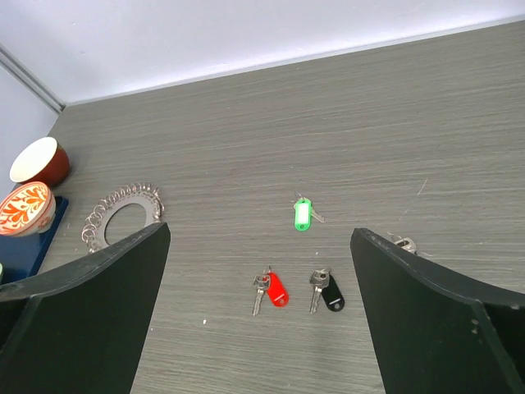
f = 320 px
The Euclidean distance from the gripper fingertips to the red-headed key is 27.5 centimeters.
